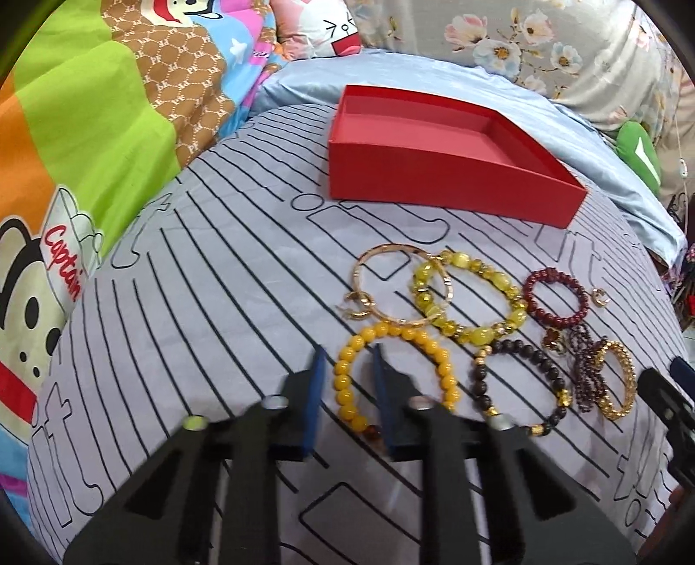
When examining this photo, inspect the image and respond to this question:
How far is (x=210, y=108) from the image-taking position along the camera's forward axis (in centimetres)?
27.5

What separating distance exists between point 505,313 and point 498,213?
100 millimetres

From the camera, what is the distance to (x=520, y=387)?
0.117m

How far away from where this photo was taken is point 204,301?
143 mm

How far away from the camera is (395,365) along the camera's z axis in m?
0.127

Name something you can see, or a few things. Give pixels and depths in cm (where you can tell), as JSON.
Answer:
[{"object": "red box", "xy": [435, 174], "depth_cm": 17.6}, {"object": "yellow bead bracelet", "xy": [342, 368]}]

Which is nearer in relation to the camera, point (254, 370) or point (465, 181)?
point (254, 370)

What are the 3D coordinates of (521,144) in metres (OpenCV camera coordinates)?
(0.229, -0.181, 0.262)

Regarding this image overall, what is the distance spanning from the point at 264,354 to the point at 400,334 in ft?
0.232

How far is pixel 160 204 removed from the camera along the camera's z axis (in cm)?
20.1

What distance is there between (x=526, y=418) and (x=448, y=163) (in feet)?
0.560

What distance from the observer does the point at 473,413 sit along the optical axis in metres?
0.111

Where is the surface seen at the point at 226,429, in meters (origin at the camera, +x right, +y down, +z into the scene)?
(-0.038, 0.047, 0.070)

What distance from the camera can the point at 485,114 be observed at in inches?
12.39

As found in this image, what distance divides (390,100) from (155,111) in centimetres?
31.5

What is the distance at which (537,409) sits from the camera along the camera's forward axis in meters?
0.108

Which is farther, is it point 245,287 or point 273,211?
point 273,211

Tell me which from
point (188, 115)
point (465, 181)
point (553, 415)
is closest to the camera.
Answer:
point (553, 415)
